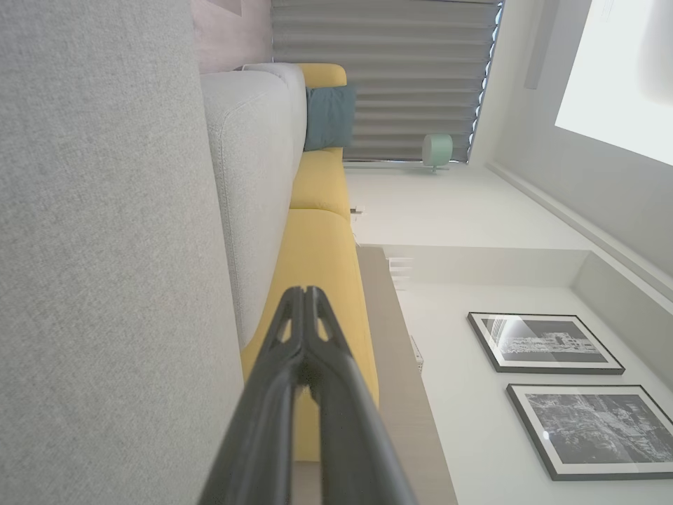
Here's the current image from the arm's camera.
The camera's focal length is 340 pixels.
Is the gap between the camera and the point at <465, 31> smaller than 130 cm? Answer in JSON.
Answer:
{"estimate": false}
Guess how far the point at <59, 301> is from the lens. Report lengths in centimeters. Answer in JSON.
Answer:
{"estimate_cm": 15.0}
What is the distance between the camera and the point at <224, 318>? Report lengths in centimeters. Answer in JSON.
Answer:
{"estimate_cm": 42.4}
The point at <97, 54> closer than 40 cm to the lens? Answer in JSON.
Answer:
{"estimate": true}
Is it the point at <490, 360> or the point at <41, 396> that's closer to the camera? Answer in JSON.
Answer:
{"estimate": "point at <41, 396>"}
